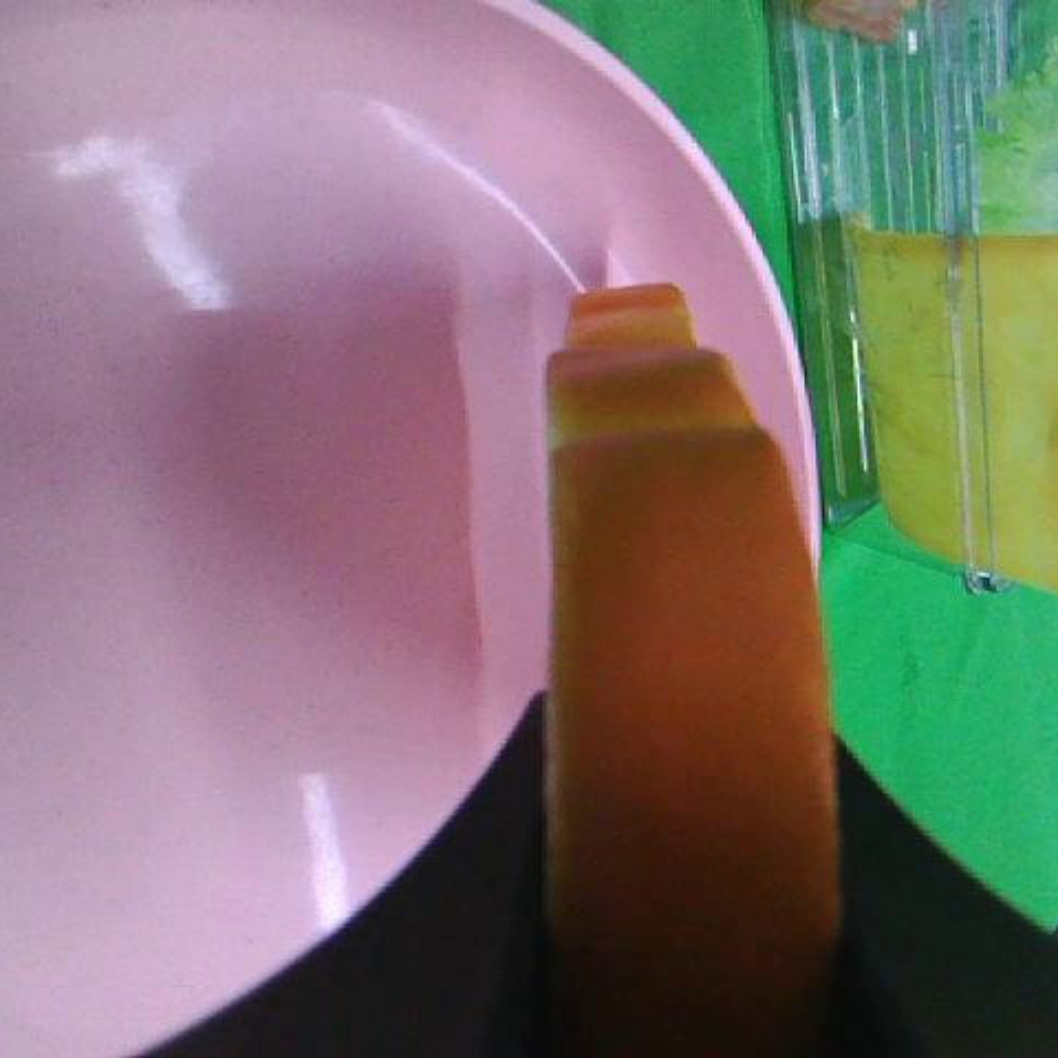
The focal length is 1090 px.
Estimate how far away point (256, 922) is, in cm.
17.5
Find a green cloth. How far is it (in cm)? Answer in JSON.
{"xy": [1023, 717], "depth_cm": 39.8}
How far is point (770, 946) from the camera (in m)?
0.07
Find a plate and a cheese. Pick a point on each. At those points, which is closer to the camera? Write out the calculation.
Plate: at (283, 236), depth ≈ 16.1 cm
Cheese: at (1023, 446), depth ≈ 23.6 cm
Compare the depths: 16.1 < 23.6
Answer: plate
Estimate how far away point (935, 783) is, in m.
0.35
